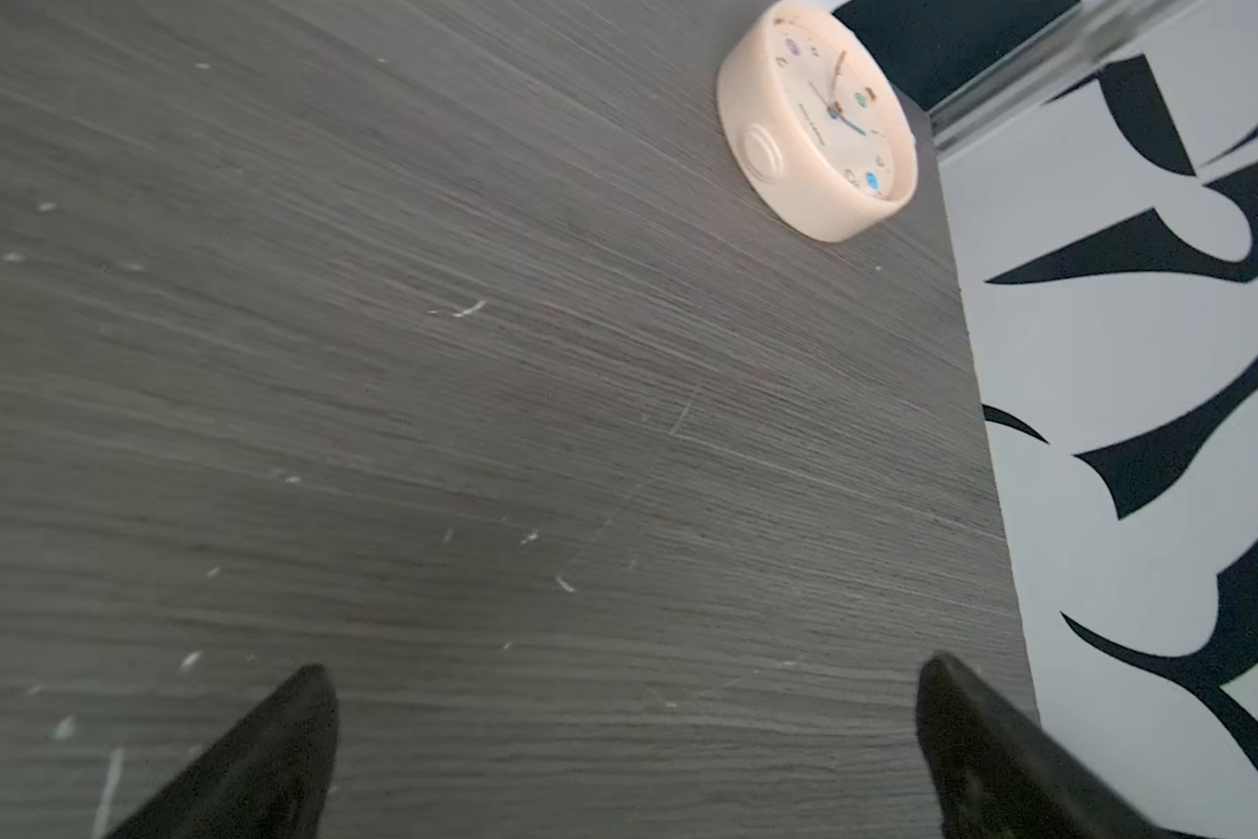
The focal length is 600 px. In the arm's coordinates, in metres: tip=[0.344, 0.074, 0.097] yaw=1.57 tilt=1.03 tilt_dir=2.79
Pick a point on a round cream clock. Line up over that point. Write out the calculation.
Round cream clock: at (818, 123)
Going straight down, the gripper lands at: (481, 667)
Offset right in the image ~ 0.137 m
Offset up in the image ~ 0.227 m
Image right, in the arm's axes = (cos(yaw), sin(yaw)) = (cos(1.57), sin(1.57)) = (0.001, 1.000)
Image up, in the arm's axes = (-sin(yaw), cos(yaw)) = (-1.000, 0.001)
Move = offset right * image right + offset up * image up = 0.137 * (0.001, 1.000) + 0.227 * (-1.000, 0.001) = (-0.227, 0.137) m
Target = tip + move = (0.344, 0.074) + (-0.227, 0.137) = (0.117, 0.211) m
Distance to move = sqrt((-0.227)**2 + 0.137**2) = 0.265 m
Lined up already (within 0.02 m)? 0.265 >= 0.02, so no
